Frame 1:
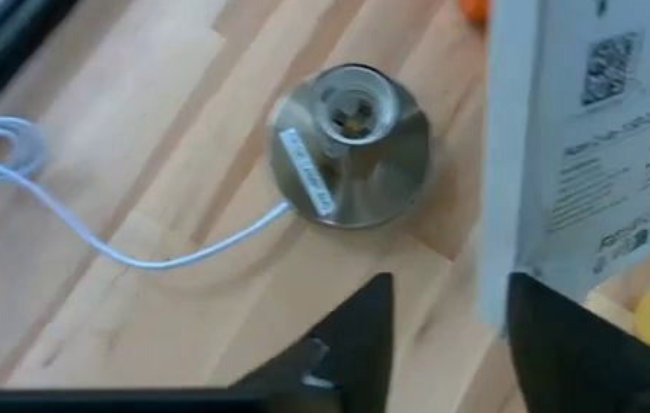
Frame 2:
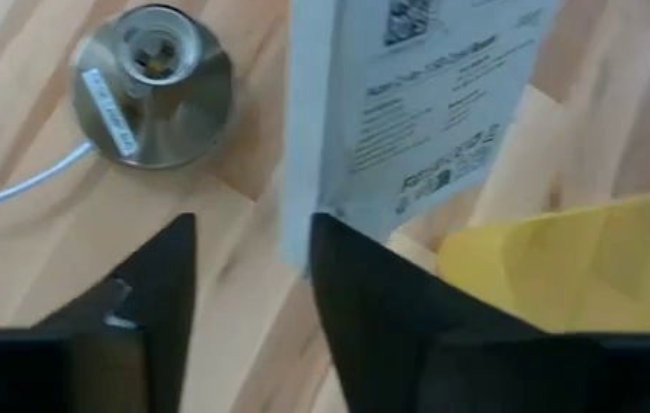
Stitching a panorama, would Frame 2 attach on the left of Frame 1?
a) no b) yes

a) no

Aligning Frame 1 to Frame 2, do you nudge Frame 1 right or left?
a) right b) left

b) left

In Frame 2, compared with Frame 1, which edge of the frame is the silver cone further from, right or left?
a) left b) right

b) right

